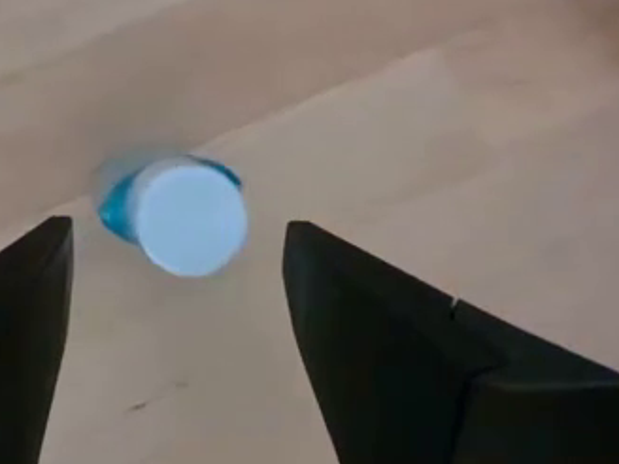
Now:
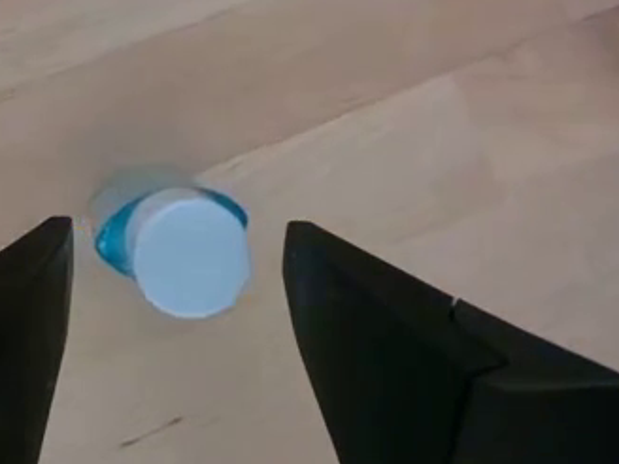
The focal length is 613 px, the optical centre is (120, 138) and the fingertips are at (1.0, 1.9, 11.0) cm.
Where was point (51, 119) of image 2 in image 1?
[58, 99]
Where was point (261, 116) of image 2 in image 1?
[256, 89]
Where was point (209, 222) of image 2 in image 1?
[205, 187]
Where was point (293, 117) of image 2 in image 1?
[288, 90]
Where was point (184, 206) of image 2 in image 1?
[180, 172]
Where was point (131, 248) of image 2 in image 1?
[133, 215]
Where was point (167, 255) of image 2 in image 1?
[167, 217]
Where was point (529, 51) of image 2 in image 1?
[511, 21]
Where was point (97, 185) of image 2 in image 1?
[101, 160]
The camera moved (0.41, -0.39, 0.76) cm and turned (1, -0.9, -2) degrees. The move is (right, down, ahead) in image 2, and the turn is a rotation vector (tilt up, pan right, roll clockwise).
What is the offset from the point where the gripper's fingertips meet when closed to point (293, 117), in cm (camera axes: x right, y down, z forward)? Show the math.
Match in image 1: (288, 90)
Lens distortion: small
Without the rotation = (288, 90) rotated by (-1, 0.9, 2) degrees = (300, 107)
Disparity in y = 107 − 117 = -10 px
Pixels from centre = 107 − 138 = -31 px
Depth = (focal length × move down − pixels from centre × move ahead) / disparity = (613 × (-0.39) − (-31) × 0.76) / (-10) = (-239.07 − (-23.56)) / (-10) = -215.51 / (-10) = 21.6 cm
Right of the camera = (x − centre x) × depth / focal length = (293 − 120) × 21.6 / 613 = 6.1 cm
Down from the camera = (y − centre y) × depth / focal length = (117 − 138) × 21.6 / 613 = -0.7 cm
Offset = (right, down, depth) − fingertips = (6.1, -0.7, 21.6) − (1.0, 1.9, 11.0) = (5.1, -2.6, 10.6) cm
Is that point where the fingertips would close? no
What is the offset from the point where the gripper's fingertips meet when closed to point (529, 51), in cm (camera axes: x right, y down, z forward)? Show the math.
Match in image 1: (511, 21)
Lens distortion: small
Without the rotation = (511, 21) rotated by (-1, 0.9, 2) degrees = (527, 45)
Disparity in y = 45 − 51 = -6 px, too small to triangulate
Depth ≈ 21.0 cm
Right of the camera ≈ 14.2 cm
Down from the camera ≈ -3.0 cm
Offset = (right, down, depth) − fingertips = (14.2, -3.0, 21.0) − (1.0, 1.9, 11.0) = (13.2, -4.9, 10.0) cm
Is that point where the fingertips would close? no
